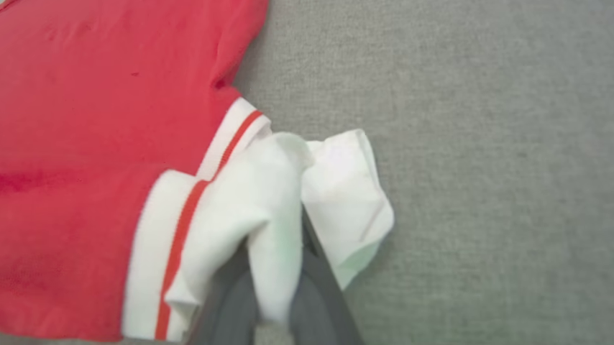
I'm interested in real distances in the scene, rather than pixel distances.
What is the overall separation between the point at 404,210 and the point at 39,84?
22.7cm

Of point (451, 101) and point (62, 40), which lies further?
point (62, 40)

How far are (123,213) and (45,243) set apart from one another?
0.032m

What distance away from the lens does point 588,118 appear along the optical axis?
0.499 feet

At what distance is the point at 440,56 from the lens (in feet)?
0.591

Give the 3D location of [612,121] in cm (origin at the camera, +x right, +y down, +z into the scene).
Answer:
(12.3, -2.0, 15.0)

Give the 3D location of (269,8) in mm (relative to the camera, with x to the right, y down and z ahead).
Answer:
(-25, -106, 227)

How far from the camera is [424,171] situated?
0.144m

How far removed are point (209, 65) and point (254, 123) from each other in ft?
0.193

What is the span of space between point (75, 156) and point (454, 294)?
16.5 centimetres

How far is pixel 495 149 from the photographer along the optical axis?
14.7 centimetres

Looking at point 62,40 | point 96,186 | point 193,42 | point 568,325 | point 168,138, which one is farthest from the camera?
point 62,40

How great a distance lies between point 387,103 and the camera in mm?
165

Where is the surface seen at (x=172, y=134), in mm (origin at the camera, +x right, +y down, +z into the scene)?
(-63, -18, 161)

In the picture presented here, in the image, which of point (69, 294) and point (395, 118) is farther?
point (395, 118)

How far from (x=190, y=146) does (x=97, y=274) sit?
0.211 ft

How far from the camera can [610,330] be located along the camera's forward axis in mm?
109

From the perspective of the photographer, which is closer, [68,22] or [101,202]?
[101,202]

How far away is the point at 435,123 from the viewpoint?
0.156 metres

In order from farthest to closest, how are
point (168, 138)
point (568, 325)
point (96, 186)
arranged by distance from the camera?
1. point (168, 138)
2. point (96, 186)
3. point (568, 325)

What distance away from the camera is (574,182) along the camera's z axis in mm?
136

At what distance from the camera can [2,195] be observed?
0.136 m

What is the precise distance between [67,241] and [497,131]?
0.570 feet
